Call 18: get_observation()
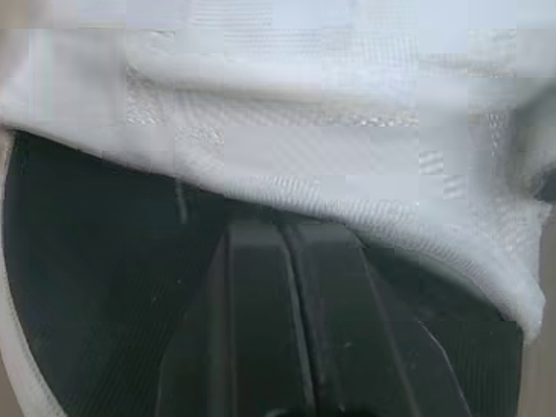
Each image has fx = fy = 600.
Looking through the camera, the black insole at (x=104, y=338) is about 3.6 in away.
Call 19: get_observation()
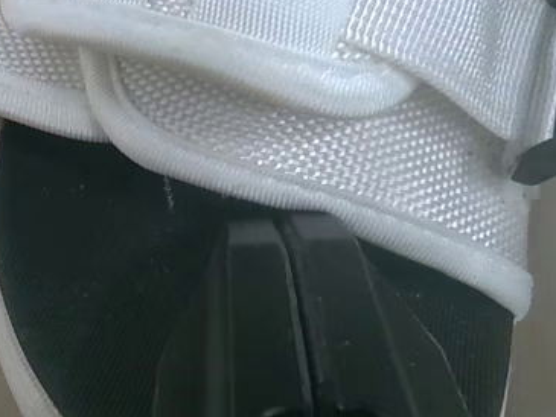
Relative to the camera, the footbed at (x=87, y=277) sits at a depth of 3.6 in.
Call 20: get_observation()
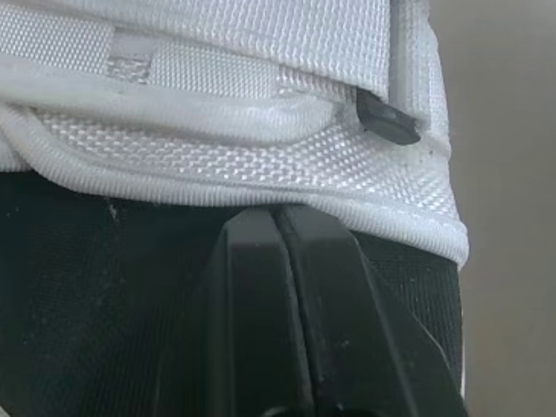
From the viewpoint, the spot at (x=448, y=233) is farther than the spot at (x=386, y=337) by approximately 1.8 in.
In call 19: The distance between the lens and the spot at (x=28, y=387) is 3.4 in.
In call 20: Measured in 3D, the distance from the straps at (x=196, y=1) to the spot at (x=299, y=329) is 2.3 in.
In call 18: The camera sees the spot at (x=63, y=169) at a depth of 4.0 in.
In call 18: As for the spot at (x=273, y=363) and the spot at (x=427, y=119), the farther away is the spot at (x=427, y=119).
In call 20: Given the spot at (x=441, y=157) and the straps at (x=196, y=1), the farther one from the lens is the spot at (x=441, y=157).
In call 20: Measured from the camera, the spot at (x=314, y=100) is 4.0 in away.
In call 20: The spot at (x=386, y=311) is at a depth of 2.6 in.
